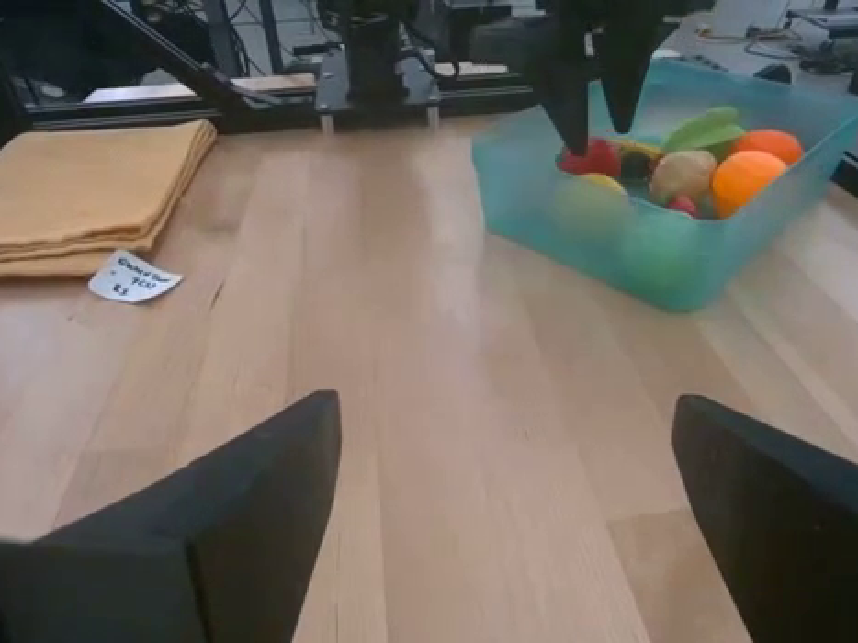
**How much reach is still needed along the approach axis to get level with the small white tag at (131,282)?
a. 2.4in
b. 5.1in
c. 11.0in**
c

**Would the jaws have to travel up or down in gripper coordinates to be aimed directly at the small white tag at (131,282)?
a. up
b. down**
b

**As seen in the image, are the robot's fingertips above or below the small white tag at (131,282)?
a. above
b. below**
b

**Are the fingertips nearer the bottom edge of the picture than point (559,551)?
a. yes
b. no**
b

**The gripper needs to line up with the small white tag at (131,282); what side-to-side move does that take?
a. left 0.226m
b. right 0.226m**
a

